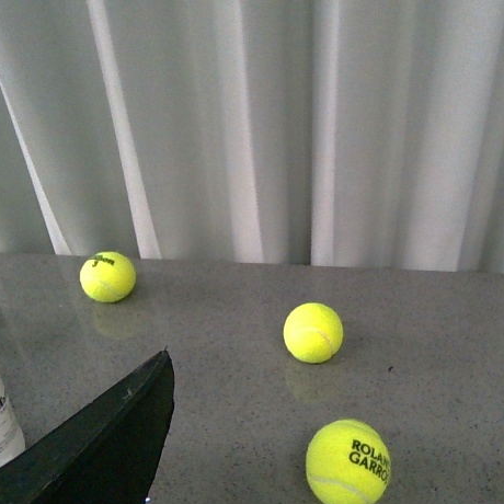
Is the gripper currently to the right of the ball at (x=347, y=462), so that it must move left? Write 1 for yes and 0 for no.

0

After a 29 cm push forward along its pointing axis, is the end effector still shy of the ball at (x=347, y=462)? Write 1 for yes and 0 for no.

0

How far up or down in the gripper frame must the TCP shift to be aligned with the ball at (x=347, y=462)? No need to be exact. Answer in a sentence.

To bring the jaws onto the ball at (x=347, y=462) vertically in the wrist view, the gripper should travel 22 cm down.

